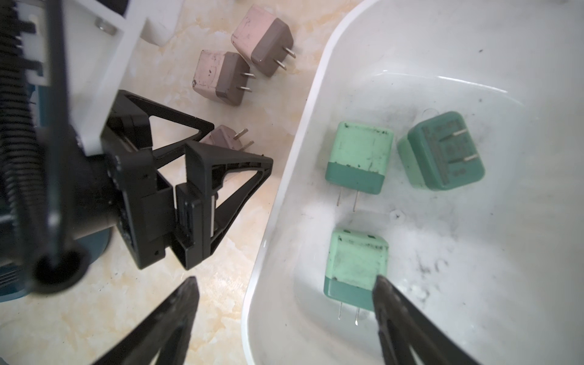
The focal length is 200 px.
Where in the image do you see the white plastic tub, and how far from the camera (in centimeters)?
[287,179], 12.6 centimeters

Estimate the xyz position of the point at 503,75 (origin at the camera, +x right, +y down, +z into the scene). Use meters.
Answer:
(0.164, -0.073, 0.154)

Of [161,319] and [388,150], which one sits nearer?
[161,319]

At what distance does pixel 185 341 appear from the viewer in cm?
8.5

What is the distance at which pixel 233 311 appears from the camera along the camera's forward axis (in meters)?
0.202

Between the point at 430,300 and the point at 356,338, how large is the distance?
66 mm

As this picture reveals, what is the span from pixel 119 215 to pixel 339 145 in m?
0.142

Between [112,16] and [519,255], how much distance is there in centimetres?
26.1

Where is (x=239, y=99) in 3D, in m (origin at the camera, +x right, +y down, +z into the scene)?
(-0.049, -0.076, 0.209)

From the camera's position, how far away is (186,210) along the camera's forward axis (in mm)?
108

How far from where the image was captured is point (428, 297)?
15.8 centimetres

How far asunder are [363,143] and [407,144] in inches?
1.15

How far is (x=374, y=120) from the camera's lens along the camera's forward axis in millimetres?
178

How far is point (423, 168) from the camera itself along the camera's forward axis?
132mm

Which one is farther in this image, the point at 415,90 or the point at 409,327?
the point at 415,90

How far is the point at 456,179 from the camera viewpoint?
0.392 ft

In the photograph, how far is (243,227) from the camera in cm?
20.5

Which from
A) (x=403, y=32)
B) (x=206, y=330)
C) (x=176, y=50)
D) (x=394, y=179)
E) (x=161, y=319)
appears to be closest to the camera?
(x=161, y=319)
